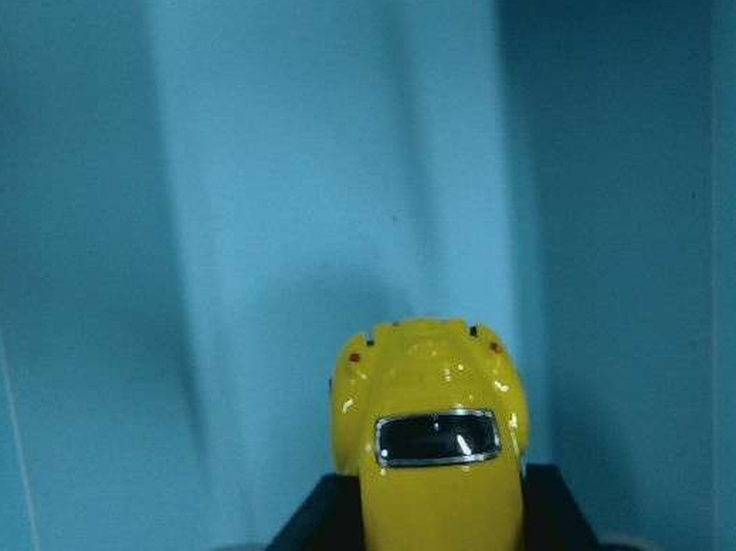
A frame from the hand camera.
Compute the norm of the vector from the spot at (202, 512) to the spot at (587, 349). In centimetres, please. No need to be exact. 13 centimetres
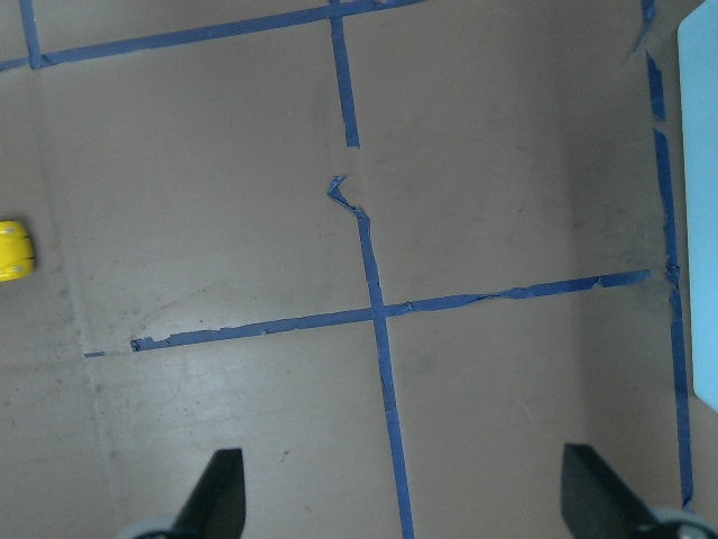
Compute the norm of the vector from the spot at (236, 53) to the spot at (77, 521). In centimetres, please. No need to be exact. 43 centimetres
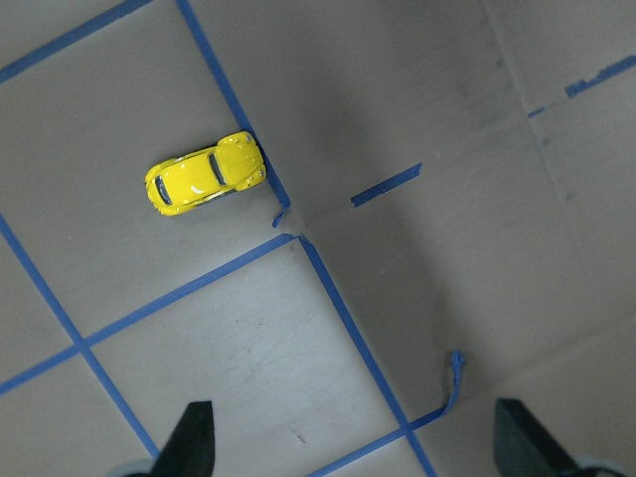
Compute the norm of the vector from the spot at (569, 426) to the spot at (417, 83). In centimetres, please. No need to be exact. 40 centimetres
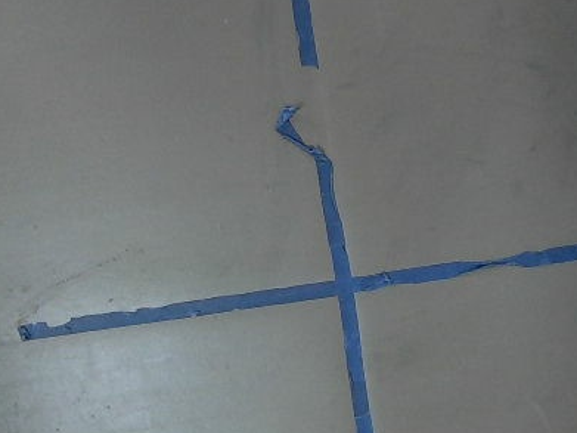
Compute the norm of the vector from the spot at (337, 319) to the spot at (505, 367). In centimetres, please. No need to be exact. 11 centimetres
